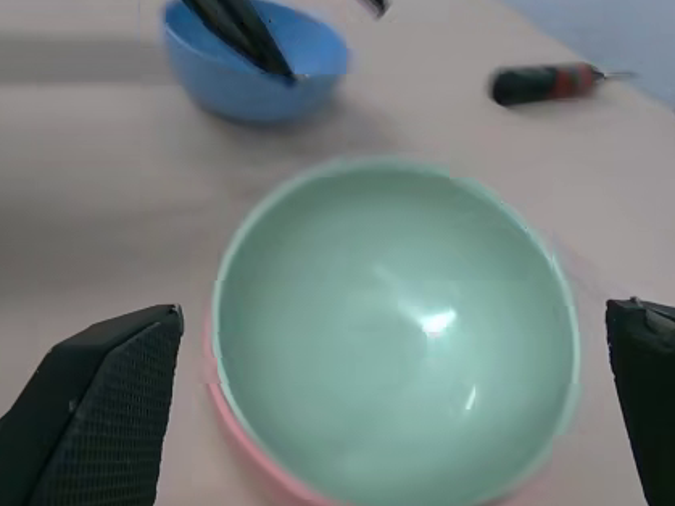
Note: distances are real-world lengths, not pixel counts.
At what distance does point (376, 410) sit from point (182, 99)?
0.963 ft

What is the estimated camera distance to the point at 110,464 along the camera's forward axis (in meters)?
0.07

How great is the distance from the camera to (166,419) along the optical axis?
94 mm

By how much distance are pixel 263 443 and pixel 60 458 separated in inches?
5.30

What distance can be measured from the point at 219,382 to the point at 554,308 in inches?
4.87

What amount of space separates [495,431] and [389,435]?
0.04 m

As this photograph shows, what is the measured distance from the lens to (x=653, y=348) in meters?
0.09

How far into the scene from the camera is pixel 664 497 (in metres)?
0.08

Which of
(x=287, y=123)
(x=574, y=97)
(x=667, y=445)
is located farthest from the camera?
(x=574, y=97)

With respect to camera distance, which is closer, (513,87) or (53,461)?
(53,461)

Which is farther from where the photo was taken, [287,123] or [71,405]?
[287,123]

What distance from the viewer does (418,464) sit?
22.3 centimetres

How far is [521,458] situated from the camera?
0.20 meters

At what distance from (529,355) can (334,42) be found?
0.32 m

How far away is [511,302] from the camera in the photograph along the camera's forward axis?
24.6 centimetres

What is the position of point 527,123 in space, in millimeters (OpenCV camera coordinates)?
(173, -118, 579)

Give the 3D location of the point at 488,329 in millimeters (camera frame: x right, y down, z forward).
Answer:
(59, 30, 249)

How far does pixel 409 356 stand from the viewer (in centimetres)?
25.1

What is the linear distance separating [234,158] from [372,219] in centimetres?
18.1

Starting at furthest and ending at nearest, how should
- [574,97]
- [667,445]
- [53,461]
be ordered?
1. [574,97]
2. [667,445]
3. [53,461]

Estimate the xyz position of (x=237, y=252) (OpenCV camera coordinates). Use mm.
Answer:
(-34, 0, 217)

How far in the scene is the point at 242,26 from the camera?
0.950ft

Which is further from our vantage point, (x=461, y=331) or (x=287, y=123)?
(x=287, y=123)
